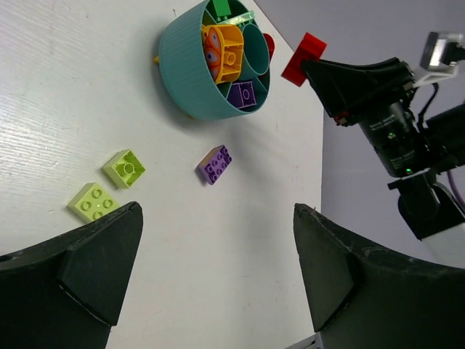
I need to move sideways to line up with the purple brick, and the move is 0.022 metres to the right.
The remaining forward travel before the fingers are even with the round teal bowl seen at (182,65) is 0.229 metres.
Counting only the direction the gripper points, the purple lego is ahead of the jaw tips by 0.208 metres.
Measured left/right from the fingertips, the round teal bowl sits 0.048 metres to the left.
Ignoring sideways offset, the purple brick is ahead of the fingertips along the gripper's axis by 0.231 metres.
